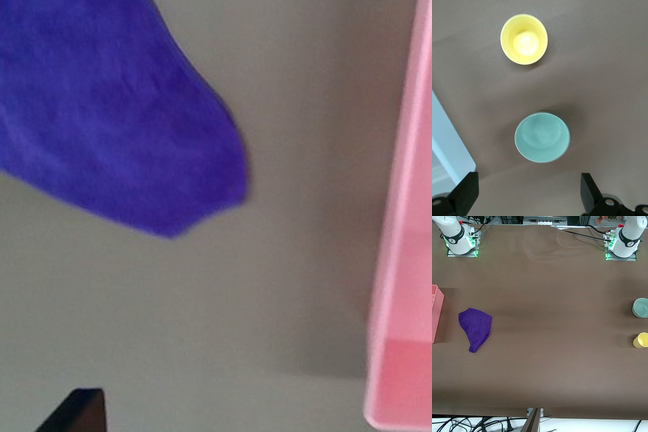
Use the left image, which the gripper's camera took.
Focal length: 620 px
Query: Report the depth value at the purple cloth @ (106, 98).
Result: 47.2 cm.
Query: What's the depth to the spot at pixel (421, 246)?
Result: 48.4 cm.
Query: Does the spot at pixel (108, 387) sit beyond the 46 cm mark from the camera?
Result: Yes.
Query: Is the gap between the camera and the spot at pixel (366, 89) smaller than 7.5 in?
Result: No.
